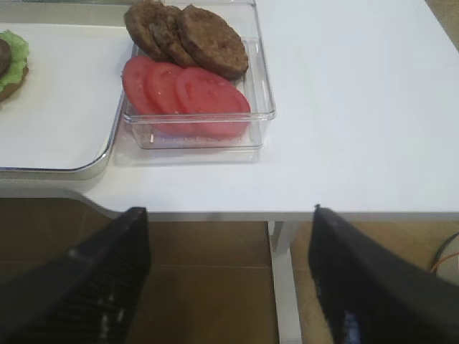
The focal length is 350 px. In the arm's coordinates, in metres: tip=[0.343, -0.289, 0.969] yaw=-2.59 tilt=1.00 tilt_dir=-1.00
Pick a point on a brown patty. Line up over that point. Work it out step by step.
Brown patty: at (211, 41)
Going straight down, the gripper lands at: (234, 325)
Offset right in the picture ≈ -0.024 m
Offset up in the picture ≈ 0.276 m
Picture right, in the arm's axes = (cos(yaw), sin(yaw)) = (cos(-2.59), sin(-2.59)) = (-0.852, -0.524)
Picture up, in the arm's axes = (-sin(yaw), cos(yaw)) = (0.524, -0.852)
Move = offset right × picture right + offset up × picture up = -0.024 × (-0.852, -0.524) + 0.276 × (0.524, -0.852) = (0.165, -0.223) m
Goal = tip + move = (0.343, -0.289) + (0.165, -0.223) = (0.508, -0.512) m
Distance to move = √(0.165² + (-0.223)²) = 0.277 m
Lined up before moving (within 0.02 m)? 0.277 ≥ 0.02, so no
